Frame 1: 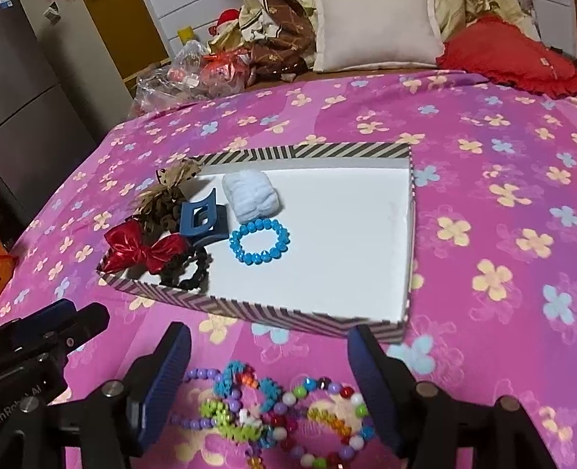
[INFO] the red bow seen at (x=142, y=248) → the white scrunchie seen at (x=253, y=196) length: 14.3 centimeters.
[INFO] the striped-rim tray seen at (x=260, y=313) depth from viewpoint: 22.5 centimeters.
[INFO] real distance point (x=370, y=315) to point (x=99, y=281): 33.9 centimeters.
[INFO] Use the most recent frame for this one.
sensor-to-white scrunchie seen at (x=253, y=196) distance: 32.6 centimeters.
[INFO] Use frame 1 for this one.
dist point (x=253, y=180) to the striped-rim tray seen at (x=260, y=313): 16.6 centimeters.
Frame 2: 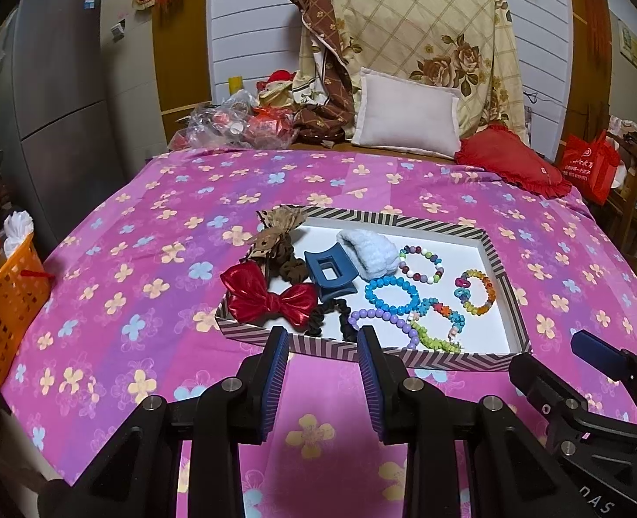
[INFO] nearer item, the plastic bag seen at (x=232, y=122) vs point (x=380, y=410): Point (x=380, y=410).
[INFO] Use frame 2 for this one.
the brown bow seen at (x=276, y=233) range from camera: 32.6 centimeters.
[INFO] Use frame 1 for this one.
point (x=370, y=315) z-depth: 22.8 centimeters.
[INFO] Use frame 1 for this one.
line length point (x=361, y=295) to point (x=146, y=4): 145.5 centimeters.
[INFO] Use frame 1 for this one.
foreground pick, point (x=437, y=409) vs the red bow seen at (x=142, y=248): Point (x=437, y=409).
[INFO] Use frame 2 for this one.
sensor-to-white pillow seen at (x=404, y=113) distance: 84.4 centimeters.
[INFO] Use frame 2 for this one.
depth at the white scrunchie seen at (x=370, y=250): 32.7 centimeters.
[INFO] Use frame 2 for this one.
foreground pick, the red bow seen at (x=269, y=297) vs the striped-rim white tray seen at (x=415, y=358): The striped-rim white tray.
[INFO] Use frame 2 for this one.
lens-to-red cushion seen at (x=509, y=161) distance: 64.4 centimeters.
